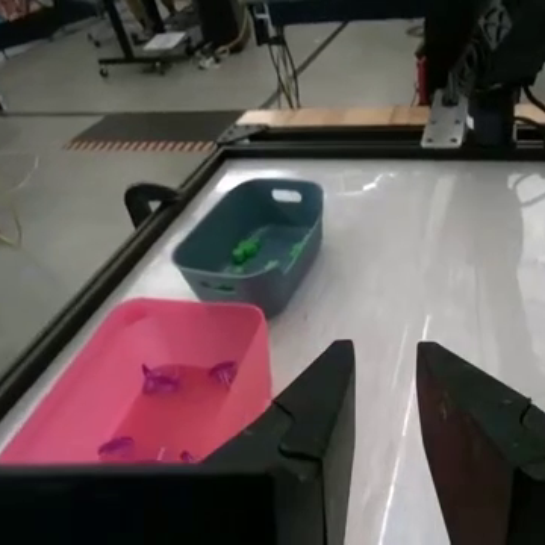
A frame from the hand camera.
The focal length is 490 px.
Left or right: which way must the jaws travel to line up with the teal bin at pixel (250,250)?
Left
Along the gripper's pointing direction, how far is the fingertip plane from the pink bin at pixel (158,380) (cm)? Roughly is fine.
24 centimeters
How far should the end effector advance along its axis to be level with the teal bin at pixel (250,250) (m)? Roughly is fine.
0.39 meters
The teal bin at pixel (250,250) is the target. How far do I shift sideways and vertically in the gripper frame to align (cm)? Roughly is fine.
Left: 11 centimeters / down: 9 centimeters
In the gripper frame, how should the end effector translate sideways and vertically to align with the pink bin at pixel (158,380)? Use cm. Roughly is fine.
Left: 16 centimeters / down: 15 centimeters
